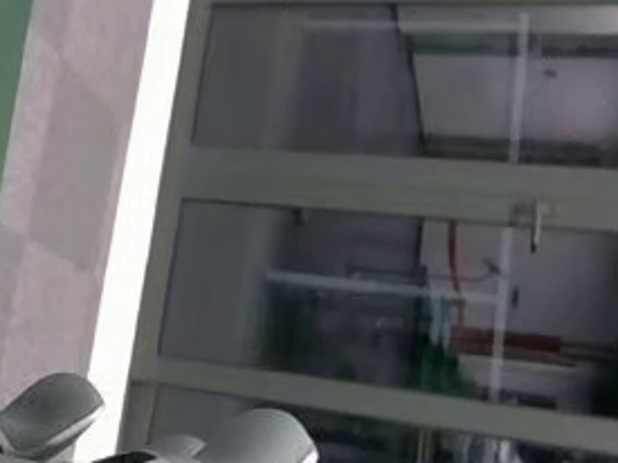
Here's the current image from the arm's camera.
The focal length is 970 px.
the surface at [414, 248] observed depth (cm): 295.9
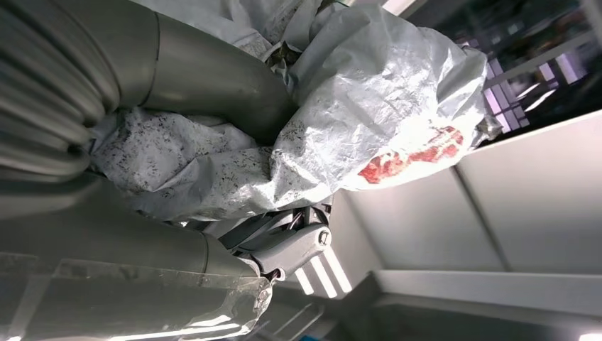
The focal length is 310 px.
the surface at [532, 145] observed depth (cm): 261.6
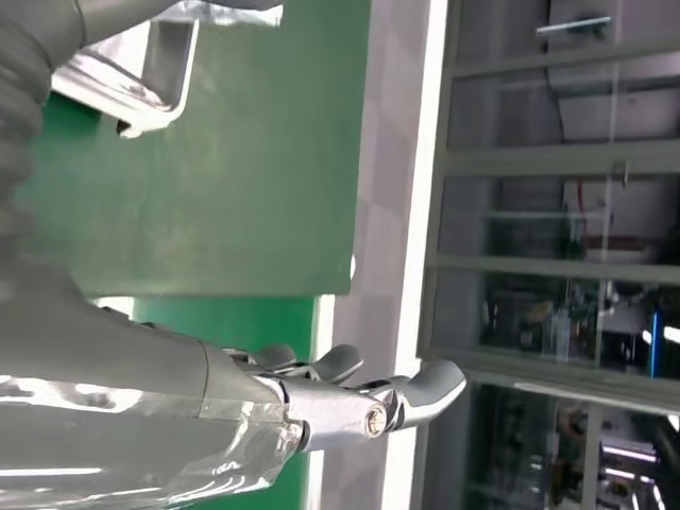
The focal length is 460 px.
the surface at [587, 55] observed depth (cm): 251.2
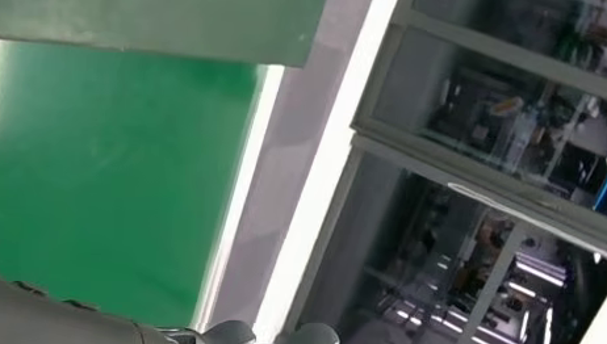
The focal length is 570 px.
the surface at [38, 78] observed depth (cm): 50.1
